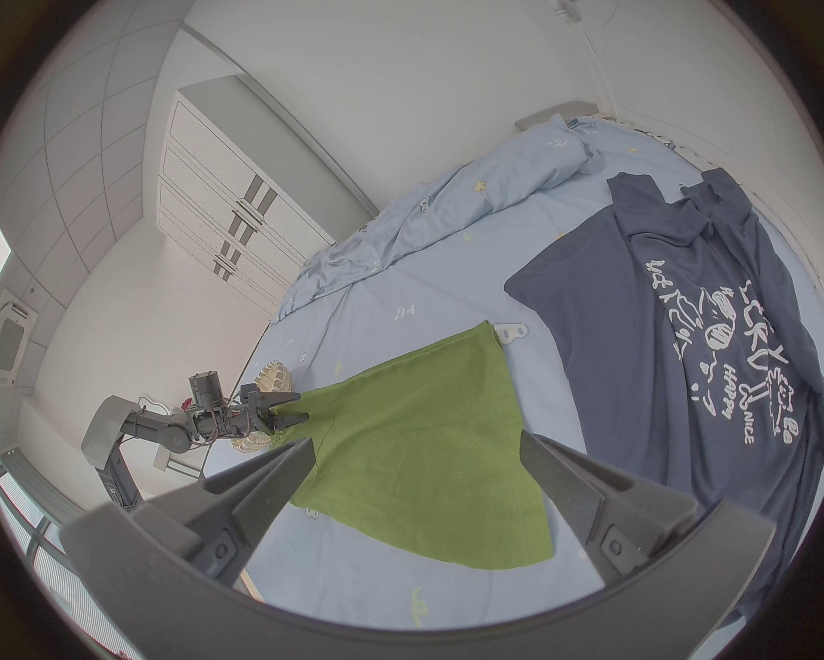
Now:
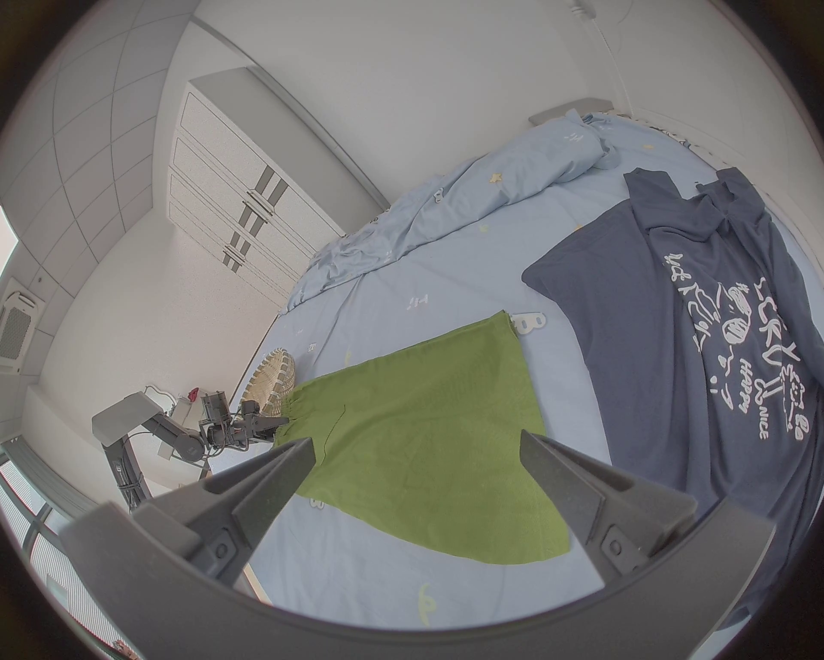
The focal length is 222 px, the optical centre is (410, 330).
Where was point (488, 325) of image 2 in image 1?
[472, 336]
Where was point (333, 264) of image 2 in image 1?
[323, 274]
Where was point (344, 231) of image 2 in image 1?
[334, 239]
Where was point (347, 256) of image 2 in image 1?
[336, 265]
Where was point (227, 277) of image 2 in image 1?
[218, 286]
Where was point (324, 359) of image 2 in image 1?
[314, 370]
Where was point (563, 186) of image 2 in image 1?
[546, 193]
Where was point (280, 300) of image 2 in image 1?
[271, 308]
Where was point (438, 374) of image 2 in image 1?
[423, 386]
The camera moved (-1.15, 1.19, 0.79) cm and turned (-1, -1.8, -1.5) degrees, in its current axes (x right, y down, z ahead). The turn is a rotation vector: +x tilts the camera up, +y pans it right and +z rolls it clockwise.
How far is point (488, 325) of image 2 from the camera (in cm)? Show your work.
In image 1: (472, 336)
Lens distortion: small
Corrected for the turn = (472, 336) rotated by (1, 1.8, 1.5) degrees = (479, 334)
Shift in x = 479 − 488 = -9 px, too small to triangulate
Estimated depth ≈ 28.3 cm
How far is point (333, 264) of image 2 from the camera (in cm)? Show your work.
In image 1: (323, 274)
Lens distortion: small
Corrected for the turn = (323, 274) rotated by (1, 1.8, 1.5) degrees = (332, 268)
Shift in y = 268 − 264 = 4 px, too small to triangulate
Estimated depth ≈ 88.6 cm
